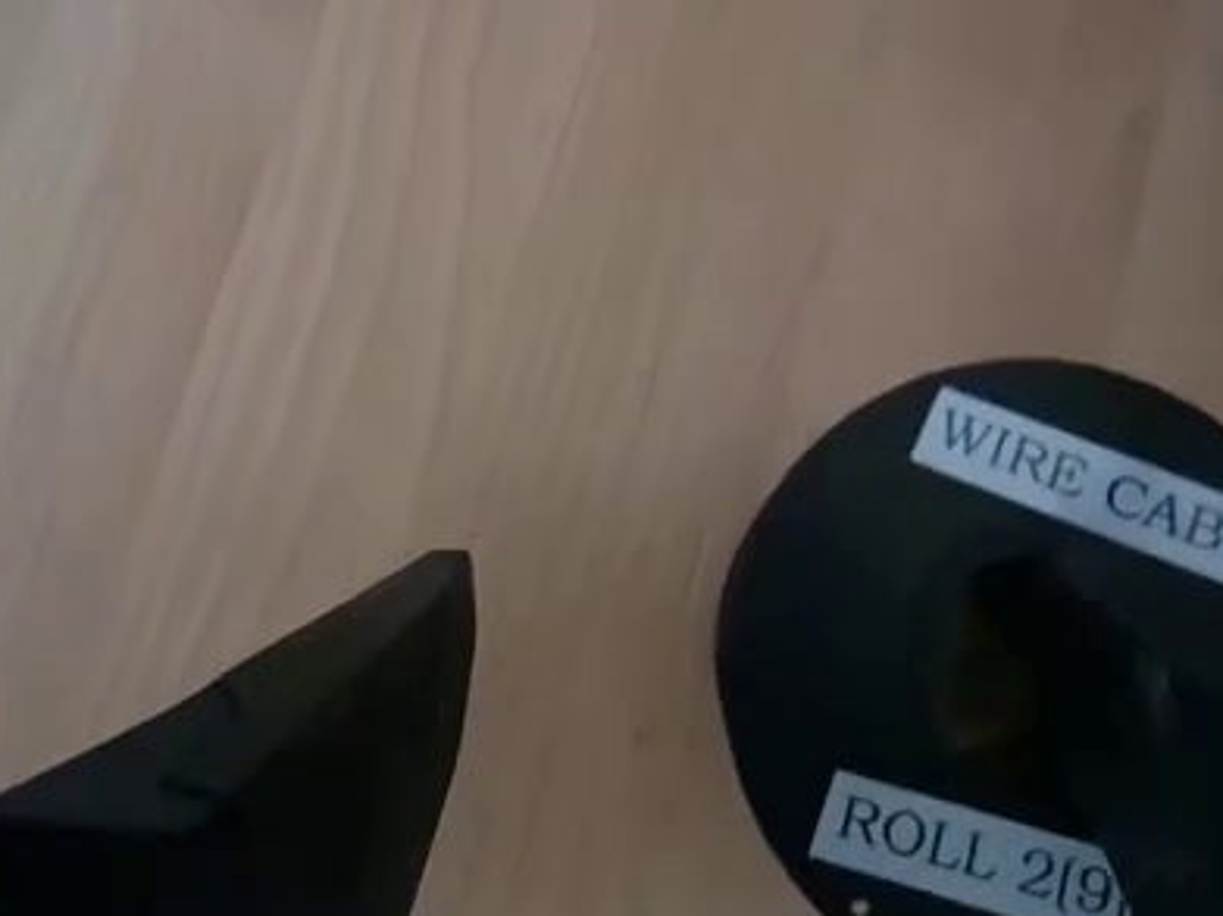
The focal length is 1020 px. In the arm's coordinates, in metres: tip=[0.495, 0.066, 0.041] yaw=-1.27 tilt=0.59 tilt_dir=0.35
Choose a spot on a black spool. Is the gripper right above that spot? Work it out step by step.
Black spool: pixel (1033, 508)
Where the gripper would land: (757, 597)
Error right in the image ≈ 0.028 m
Error up in the image ≈ 0.009 m
Image right, in the arm's axes = (cos(yaw), sin(yaw)) = (cos(-1.27), sin(-1.27)) = (0.296, -0.955)
Image up, in the arm's axes = (-sin(yaw), cos(yaw)) = (0.955, 0.296)
Move = error right · image right + error up · image up = 0.028 · (0.296, -0.955) + 0.009 · (0.955, 0.296) = (0.017, -0.024) m
New position = tip + move = (0.495, 0.066) + (0.017, -0.024) = (0.512, 0.042) m
Length of the move = √(0.017² + (-0.024)²) = 0.029 m
Lined up (within 0.02 m)? 0.029 ≥ 0.02, so no
